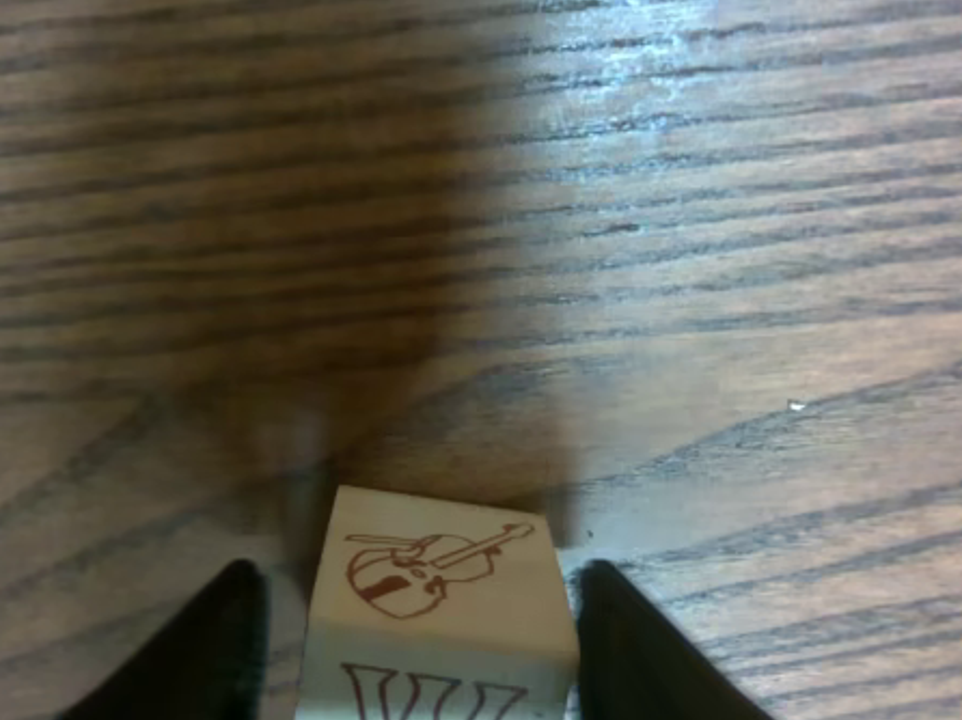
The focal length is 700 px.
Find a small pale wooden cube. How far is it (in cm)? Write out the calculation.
Position in the image: (443, 652)
Opposite edges: (312, 610), (577, 646)
Span in pixels = sqrt((577 - 312)^2 + (646 - 610)^2) = 267 px
Physical span ≈ 3.0 cm
Depth = focal length * physical span / span in pixels = 700 * 3.0 / 267 = 7.9 cm
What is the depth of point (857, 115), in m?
0.09
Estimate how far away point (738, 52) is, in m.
0.08
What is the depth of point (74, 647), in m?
0.12
